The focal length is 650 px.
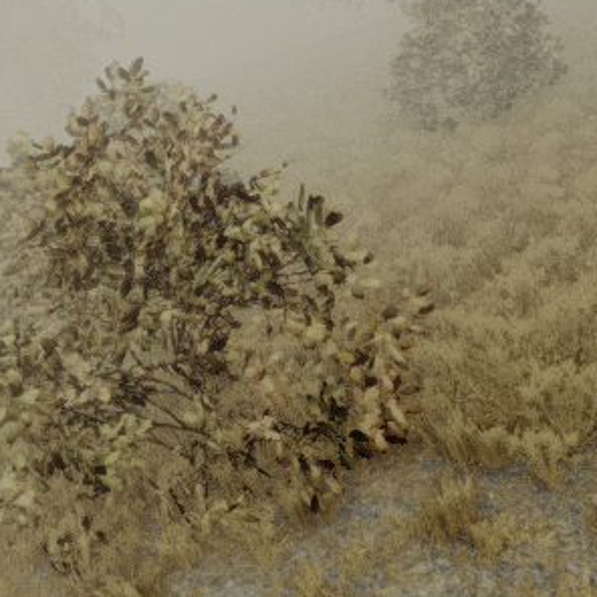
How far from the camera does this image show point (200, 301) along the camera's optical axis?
5434 mm

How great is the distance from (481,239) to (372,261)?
4.11 meters

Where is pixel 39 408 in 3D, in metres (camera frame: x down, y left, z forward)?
(0.81, 1.96, 4.83)

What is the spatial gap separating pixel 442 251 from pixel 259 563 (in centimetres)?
448

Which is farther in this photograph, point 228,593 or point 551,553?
point 228,593

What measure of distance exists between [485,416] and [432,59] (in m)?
9.85

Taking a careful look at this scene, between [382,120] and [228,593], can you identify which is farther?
[382,120]

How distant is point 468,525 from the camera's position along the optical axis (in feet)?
16.9

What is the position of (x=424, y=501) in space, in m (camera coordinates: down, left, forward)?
(1.33, -0.80, 5.09)

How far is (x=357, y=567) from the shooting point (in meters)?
5.15

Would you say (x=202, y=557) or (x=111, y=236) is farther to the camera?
(x=202, y=557)

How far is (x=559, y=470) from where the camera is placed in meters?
5.33

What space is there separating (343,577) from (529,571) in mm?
1173

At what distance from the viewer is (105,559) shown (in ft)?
16.8

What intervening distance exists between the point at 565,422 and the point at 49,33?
94.8 feet

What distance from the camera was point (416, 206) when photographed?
430 inches

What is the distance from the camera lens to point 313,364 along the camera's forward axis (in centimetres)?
724

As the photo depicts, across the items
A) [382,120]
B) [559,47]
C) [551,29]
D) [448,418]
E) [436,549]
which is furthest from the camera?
[551,29]

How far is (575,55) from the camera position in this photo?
17402mm

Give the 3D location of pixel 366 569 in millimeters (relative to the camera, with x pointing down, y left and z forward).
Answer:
(1797, -394, 5101)

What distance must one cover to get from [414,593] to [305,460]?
1110mm

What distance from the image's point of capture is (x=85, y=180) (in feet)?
14.3

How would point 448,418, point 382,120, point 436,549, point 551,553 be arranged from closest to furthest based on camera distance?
point 551,553, point 436,549, point 448,418, point 382,120
